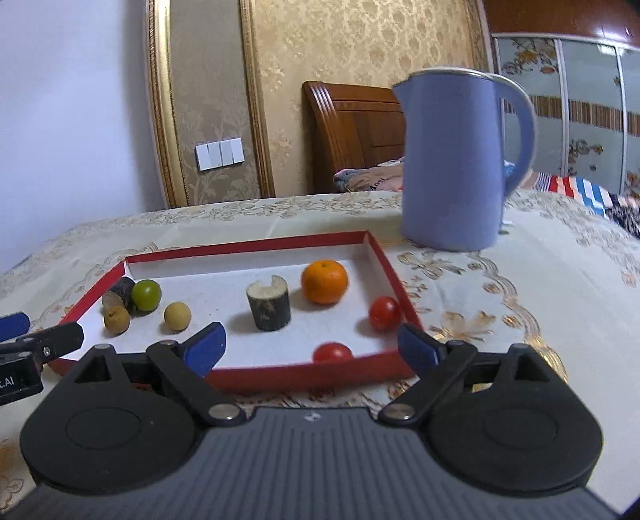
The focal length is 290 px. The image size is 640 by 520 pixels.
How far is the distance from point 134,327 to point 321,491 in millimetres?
289

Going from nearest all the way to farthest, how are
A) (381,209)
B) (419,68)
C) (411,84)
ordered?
1. (411,84)
2. (381,209)
3. (419,68)

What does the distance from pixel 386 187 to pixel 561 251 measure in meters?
0.74

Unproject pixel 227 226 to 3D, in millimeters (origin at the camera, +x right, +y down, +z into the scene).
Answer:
(-148, -46, 509)

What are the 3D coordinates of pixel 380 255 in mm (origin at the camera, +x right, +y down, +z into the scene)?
(68, 2, 291)

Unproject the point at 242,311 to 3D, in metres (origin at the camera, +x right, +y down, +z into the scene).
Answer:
(-0.066, 0.056, 0.275)

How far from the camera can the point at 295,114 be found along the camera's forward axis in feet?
3.84

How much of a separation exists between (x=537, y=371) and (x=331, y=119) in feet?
4.12

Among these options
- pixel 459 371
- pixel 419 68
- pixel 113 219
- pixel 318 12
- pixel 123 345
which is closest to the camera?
pixel 459 371

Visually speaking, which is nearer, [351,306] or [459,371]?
[459,371]

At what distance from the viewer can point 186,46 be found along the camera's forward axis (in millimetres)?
778

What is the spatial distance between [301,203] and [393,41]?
1489 mm

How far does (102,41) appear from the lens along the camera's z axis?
0.64 metres

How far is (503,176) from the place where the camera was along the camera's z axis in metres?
0.33

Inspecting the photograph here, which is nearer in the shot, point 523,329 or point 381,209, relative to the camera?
point 523,329

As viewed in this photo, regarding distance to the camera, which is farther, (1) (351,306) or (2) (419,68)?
(2) (419,68)

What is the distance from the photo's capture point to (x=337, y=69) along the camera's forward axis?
1.23 m

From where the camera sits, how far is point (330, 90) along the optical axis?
3.861 feet

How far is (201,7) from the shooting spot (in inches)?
29.34

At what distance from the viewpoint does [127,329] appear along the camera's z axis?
0.828 ft

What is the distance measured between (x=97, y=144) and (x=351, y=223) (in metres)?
0.91

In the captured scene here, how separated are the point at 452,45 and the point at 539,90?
1.45m

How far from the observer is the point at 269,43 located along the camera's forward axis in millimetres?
996
